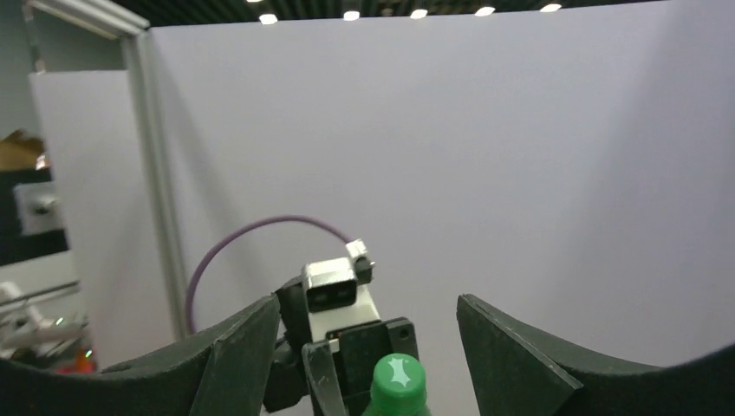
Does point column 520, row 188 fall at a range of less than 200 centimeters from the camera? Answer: yes
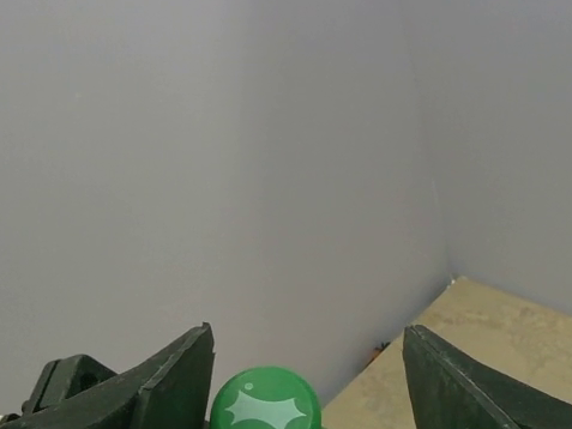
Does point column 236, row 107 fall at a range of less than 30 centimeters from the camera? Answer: no
